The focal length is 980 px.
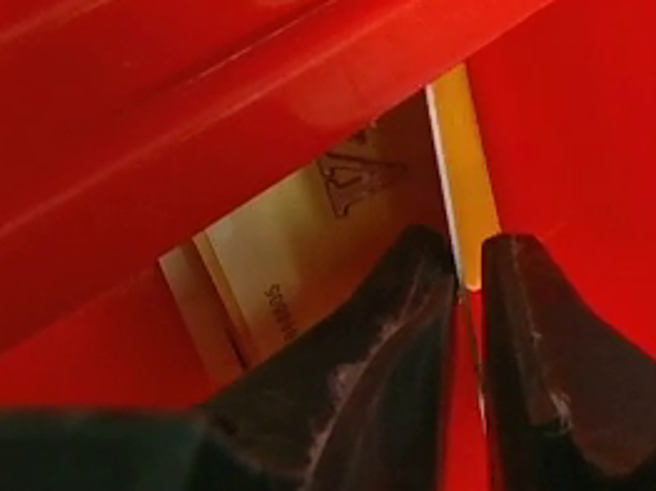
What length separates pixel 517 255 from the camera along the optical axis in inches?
4.79

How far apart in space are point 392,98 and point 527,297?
29 millimetres

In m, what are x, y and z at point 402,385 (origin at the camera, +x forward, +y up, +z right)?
(0.090, -0.012, 0.007)

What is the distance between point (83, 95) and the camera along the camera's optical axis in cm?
7.7

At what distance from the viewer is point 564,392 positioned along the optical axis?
0.080m

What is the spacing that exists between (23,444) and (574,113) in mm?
133

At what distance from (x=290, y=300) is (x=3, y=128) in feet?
0.346

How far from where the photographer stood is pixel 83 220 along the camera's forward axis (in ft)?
0.263

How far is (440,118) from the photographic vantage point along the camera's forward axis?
0.171 m

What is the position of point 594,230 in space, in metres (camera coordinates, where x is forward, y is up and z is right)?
(0.172, 0.002, 0.048)

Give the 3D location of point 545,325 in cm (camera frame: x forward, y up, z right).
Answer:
(9.7, -0.8, 2.2)

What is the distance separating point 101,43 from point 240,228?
0.091 metres

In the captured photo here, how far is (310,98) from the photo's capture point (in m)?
0.085

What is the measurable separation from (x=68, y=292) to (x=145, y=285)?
96 mm

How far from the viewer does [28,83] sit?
0.075m

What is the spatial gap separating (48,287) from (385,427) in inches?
1.12

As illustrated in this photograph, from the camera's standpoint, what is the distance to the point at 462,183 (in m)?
0.181

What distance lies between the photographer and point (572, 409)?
0.248ft
